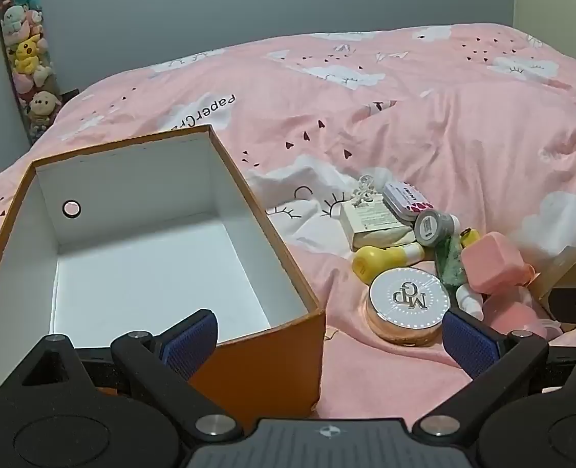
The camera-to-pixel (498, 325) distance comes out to twenty-eight centimetres.
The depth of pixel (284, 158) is forty-nine centimetres.
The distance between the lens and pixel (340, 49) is one hundred eight centimetres.
